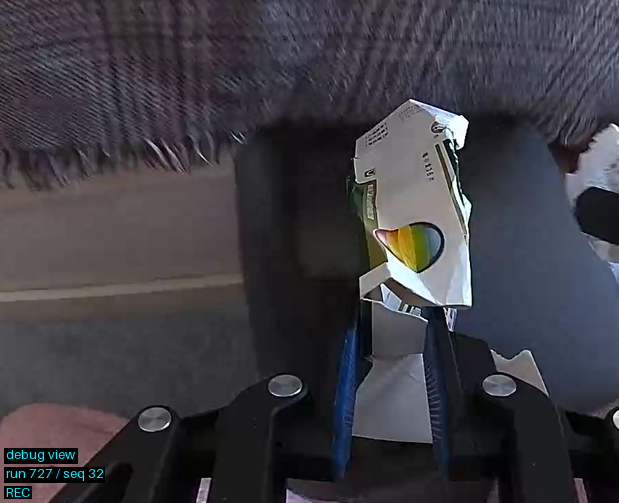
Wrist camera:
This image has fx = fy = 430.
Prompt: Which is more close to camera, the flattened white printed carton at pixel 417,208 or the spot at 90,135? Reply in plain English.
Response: The flattened white printed carton at pixel 417,208 sits closer.

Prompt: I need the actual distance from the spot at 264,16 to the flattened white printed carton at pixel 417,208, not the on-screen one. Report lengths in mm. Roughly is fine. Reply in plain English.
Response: 104 mm or so.

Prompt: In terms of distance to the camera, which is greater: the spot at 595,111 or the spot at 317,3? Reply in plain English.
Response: That's the spot at 595,111.

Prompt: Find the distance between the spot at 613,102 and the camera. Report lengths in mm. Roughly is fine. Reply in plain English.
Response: Close to 229 mm.

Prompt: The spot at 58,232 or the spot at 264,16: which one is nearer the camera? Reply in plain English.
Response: The spot at 264,16 is closest.

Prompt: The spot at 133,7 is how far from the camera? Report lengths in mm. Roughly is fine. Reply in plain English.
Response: I'd say 142 mm.

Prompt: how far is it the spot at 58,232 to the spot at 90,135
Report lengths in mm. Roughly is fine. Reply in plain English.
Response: Best guess: 172 mm.

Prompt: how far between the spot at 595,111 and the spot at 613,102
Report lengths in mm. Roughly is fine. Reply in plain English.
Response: That's roughly 15 mm.

